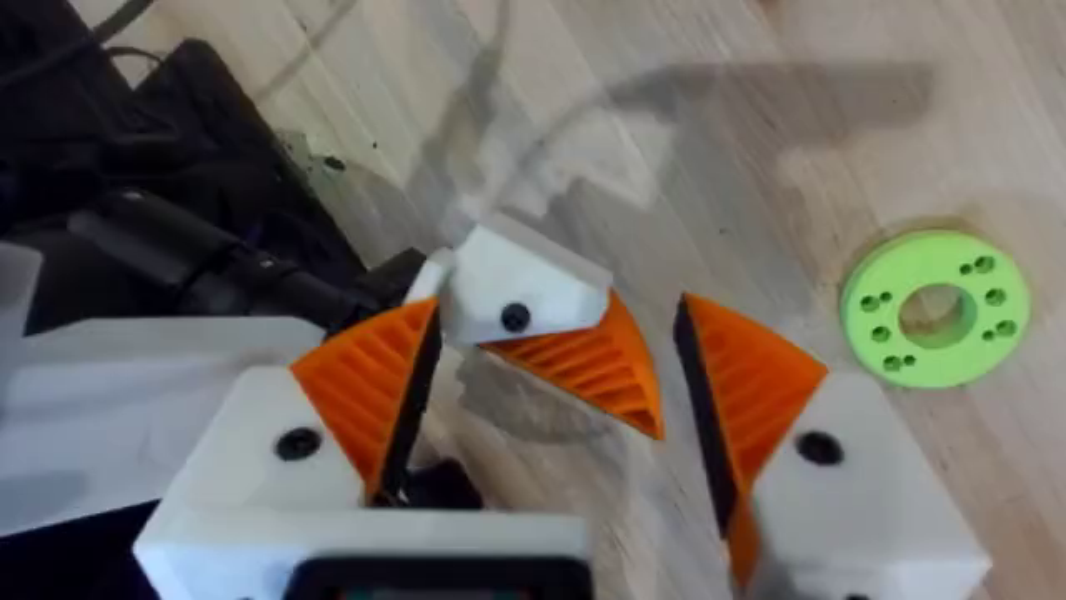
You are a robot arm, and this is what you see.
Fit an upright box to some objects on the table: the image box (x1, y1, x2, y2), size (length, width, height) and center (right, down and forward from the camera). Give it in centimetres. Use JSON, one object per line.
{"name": "green round disc", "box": [841, 230, 1031, 388], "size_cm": [8.9, 8.6, 2.1], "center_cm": [21.8, 0.4, 33.6]}

